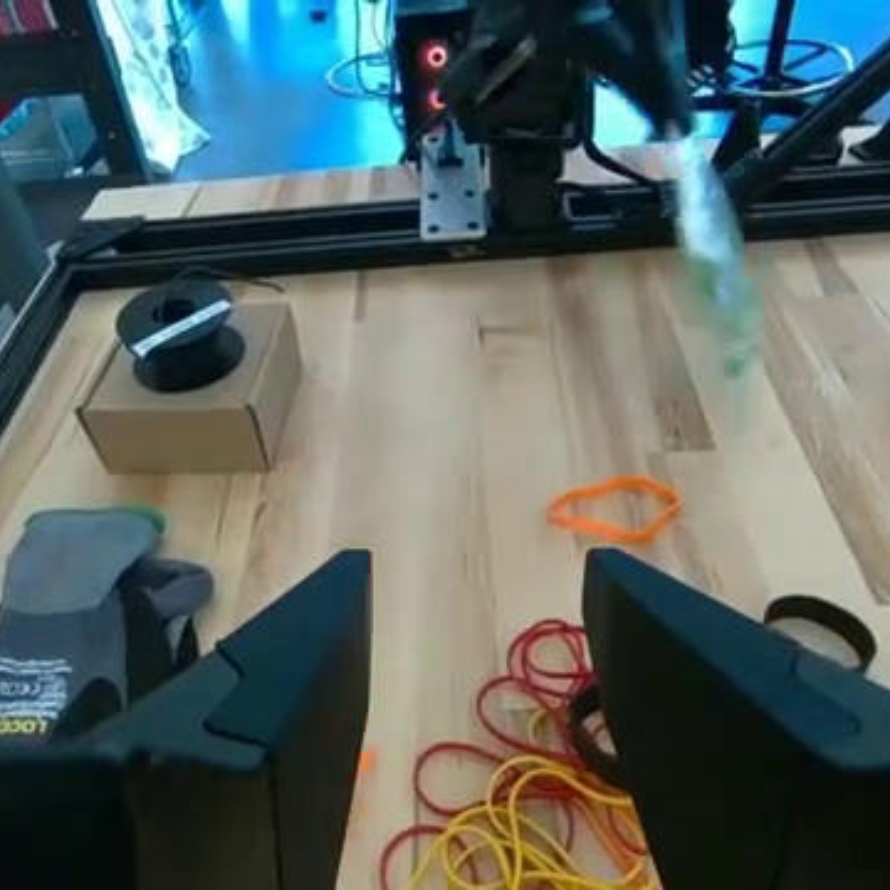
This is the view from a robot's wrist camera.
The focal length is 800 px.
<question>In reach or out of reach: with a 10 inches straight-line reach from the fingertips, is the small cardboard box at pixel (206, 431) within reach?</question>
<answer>Nope.</answer>
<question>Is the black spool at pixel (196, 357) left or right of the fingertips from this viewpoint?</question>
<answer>left</answer>
